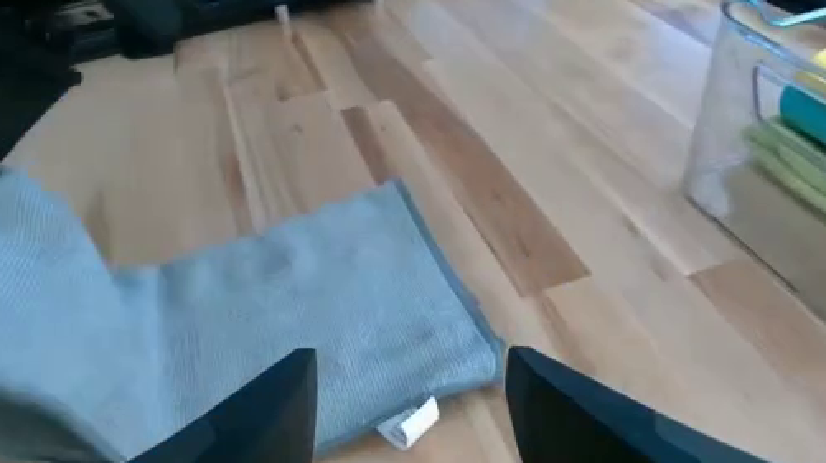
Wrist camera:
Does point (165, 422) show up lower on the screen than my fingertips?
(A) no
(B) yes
B
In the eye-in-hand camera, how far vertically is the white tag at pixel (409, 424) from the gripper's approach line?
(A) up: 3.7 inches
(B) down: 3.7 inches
B
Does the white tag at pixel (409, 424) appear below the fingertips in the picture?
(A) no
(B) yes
B
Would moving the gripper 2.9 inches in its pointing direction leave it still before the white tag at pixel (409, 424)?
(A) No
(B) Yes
B
